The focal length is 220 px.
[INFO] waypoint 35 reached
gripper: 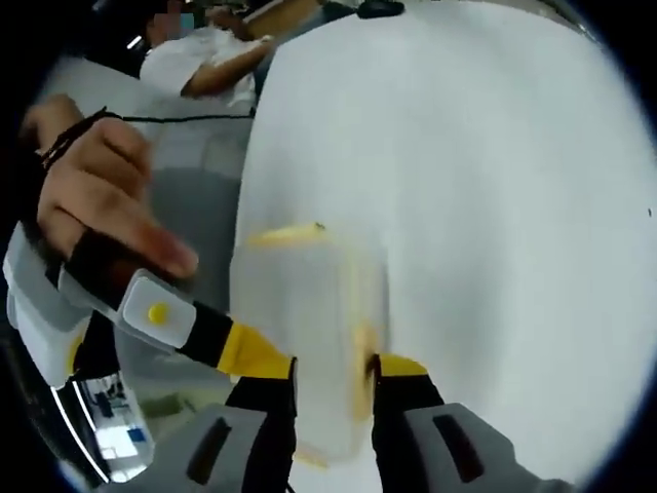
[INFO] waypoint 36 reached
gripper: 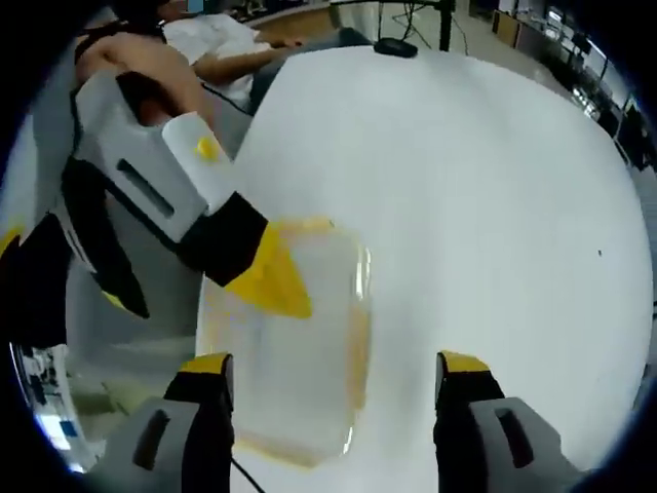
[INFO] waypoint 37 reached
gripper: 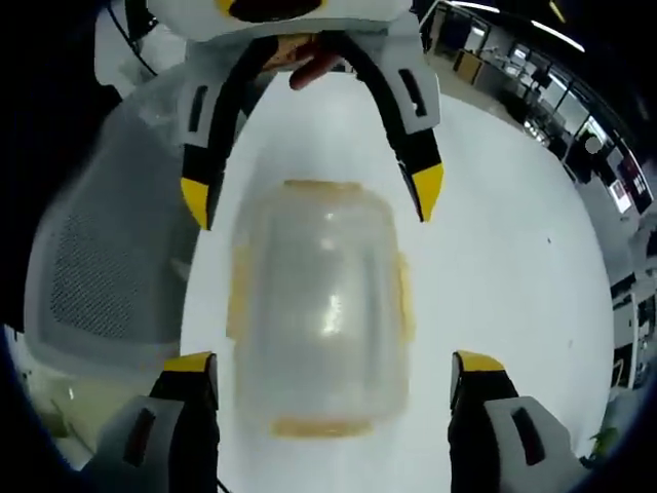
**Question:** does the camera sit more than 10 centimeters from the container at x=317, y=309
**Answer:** Yes.

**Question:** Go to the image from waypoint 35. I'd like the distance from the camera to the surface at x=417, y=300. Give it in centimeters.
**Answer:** 16.3 centimeters.

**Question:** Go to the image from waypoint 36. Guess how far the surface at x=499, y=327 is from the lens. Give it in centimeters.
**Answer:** Roughly 16.2 centimeters from the viewpoint.

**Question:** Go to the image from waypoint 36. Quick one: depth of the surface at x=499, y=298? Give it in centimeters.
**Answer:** That's 16.9 centimeters.

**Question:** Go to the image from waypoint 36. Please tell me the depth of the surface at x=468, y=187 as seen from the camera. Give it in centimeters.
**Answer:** It's about 20.5 centimeters away.

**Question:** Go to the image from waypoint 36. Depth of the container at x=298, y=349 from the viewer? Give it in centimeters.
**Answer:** 19.5 centimeters, roughly.

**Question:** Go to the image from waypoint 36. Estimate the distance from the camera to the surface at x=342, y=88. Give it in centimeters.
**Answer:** It's about 28.6 centimeters away.

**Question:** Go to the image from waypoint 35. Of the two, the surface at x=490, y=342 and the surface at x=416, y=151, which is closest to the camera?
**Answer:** The surface at x=490, y=342 is in front.

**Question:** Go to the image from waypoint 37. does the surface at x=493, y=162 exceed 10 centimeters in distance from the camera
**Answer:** Yes.

